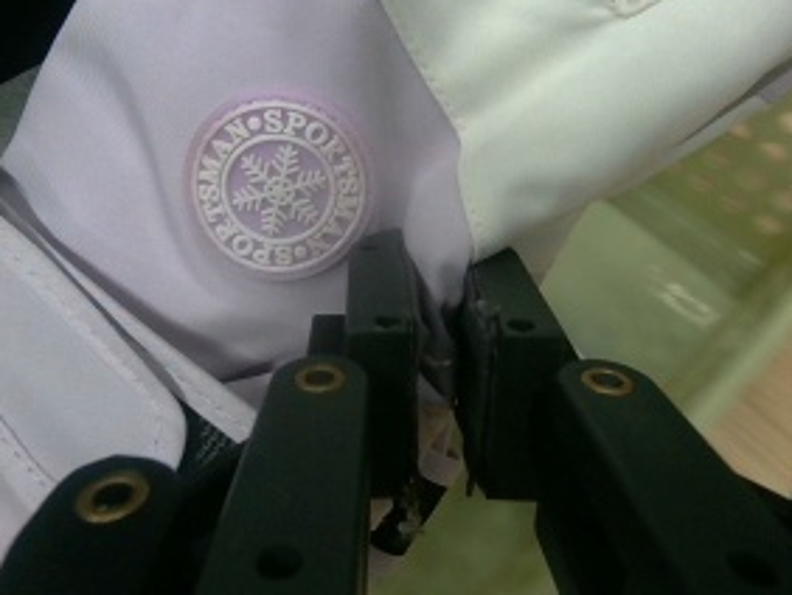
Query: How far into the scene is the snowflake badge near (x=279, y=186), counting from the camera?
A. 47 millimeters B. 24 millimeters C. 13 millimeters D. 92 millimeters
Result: D
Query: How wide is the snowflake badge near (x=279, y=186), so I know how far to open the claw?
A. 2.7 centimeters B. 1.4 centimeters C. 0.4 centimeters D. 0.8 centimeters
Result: A
